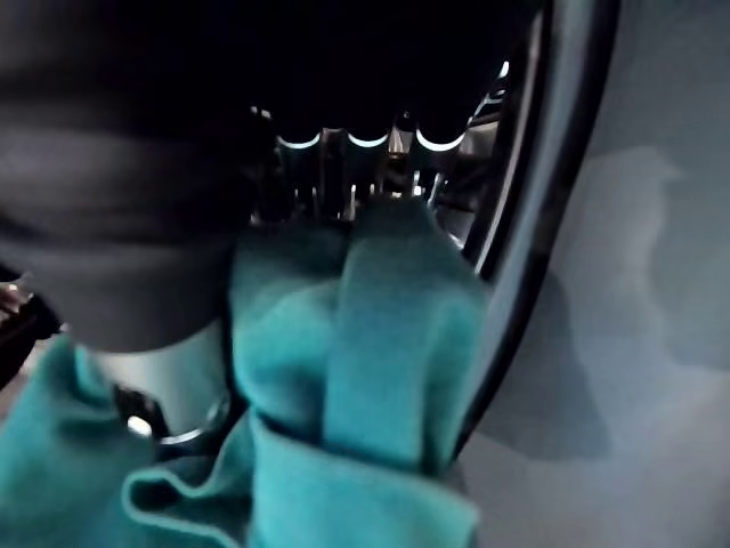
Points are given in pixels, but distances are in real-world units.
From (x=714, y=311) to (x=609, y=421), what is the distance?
4.7cm

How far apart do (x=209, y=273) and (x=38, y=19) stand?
0.043 meters

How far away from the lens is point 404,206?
3.52 inches

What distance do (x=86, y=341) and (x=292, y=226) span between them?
0.050m

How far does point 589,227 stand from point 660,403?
62 millimetres

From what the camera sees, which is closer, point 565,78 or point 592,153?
point 565,78

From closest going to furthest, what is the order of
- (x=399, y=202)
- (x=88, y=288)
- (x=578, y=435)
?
1. (x=88, y=288)
2. (x=399, y=202)
3. (x=578, y=435)

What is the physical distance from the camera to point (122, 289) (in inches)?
2.57

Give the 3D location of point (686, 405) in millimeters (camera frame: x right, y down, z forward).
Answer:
(105, 36, 114)

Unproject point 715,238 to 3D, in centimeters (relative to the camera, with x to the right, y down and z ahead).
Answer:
(10.7, -1.7, 10.6)

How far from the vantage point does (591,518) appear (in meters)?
0.126

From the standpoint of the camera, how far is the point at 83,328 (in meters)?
0.072

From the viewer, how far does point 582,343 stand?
0.123 metres

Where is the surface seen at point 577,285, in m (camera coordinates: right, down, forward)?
(0.074, -0.003, 0.121)

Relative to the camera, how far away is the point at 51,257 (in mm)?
60

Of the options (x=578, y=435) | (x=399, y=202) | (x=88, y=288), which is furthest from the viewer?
(x=578, y=435)

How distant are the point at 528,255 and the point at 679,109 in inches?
2.55

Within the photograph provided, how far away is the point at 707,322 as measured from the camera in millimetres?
110

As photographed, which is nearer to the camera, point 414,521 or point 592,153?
point 414,521

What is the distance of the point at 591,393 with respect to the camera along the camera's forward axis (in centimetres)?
12.3

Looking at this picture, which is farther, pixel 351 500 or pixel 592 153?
pixel 592 153

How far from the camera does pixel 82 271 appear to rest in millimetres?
61

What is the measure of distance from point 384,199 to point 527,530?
0.135m
